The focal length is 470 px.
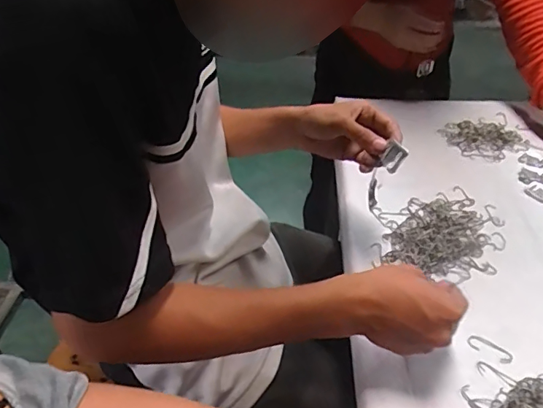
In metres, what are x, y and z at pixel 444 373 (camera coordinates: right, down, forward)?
(0.170, 0.167, 0.480)

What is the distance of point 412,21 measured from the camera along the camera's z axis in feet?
2.967

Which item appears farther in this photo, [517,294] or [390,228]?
[390,228]

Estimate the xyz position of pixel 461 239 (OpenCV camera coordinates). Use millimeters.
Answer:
(246, 46, 634)

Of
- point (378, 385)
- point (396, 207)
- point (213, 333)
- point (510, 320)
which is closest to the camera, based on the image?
point (213, 333)

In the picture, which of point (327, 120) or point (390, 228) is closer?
point (327, 120)

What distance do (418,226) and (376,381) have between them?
251 mm

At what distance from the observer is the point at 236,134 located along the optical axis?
650 mm

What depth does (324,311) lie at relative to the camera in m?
0.412

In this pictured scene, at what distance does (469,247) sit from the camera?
0.624 m

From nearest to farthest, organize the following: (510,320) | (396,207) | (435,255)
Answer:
(510,320) < (435,255) < (396,207)

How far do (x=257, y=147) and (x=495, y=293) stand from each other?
34.1 cm

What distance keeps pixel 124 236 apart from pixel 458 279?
39.6 cm

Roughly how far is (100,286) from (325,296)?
0.816 ft

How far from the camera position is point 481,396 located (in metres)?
0.461

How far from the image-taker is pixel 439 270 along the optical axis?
1.931 ft

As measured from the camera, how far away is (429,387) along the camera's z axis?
0.470 meters

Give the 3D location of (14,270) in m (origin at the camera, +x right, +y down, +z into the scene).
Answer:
(-0.260, 0.067, 0.459)

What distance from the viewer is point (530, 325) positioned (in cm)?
53.0

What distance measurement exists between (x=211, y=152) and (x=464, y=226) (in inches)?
13.98

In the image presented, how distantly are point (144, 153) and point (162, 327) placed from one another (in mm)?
145

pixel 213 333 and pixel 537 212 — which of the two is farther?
pixel 537 212

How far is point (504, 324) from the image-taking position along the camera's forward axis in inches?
20.81
